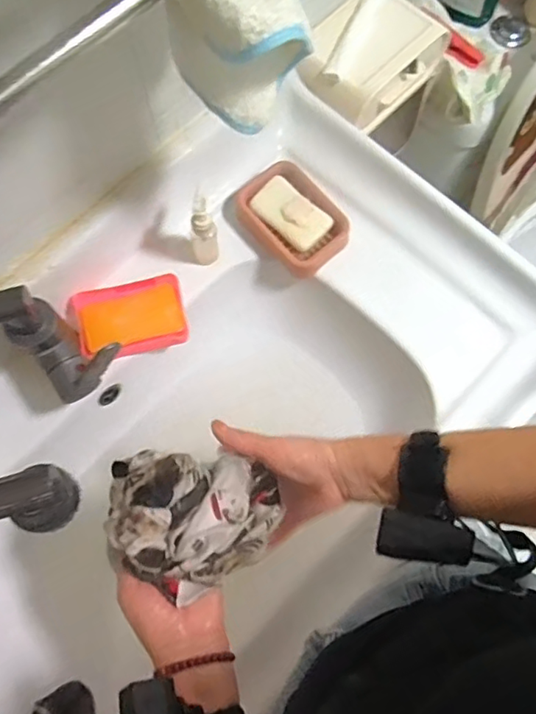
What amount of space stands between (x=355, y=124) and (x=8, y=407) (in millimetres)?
510

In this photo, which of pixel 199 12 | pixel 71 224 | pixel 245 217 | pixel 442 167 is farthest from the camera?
pixel 442 167

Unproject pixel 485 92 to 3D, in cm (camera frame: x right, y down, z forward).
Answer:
(29.1, -35.4, 75.9)

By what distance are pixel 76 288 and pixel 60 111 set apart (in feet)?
0.646

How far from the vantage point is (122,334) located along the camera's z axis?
0.615m

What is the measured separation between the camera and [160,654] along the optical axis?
43.0 centimetres

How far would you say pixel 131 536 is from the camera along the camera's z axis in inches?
16.72

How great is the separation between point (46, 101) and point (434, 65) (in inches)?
19.26

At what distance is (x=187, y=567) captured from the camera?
431 millimetres

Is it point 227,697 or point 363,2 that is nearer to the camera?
point 227,697

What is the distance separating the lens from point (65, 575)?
623mm

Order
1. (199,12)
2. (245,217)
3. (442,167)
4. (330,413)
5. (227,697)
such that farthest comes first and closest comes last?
(442,167) > (330,413) > (245,217) > (227,697) > (199,12)

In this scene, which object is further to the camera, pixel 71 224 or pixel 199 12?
pixel 71 224

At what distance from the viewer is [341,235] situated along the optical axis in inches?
25.18

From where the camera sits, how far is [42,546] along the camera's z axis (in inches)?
24.47

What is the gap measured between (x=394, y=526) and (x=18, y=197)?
1.425ft

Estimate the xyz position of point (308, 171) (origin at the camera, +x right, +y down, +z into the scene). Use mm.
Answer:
(48, -223, 683)

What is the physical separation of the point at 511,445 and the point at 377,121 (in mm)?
446

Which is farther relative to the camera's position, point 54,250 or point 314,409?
point 314,409

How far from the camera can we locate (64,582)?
62.0 centimetres

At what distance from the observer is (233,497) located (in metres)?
0.468

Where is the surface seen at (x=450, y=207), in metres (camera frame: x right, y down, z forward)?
(0.203, -0.165, 0.629)

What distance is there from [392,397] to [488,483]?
26.5 centimetres
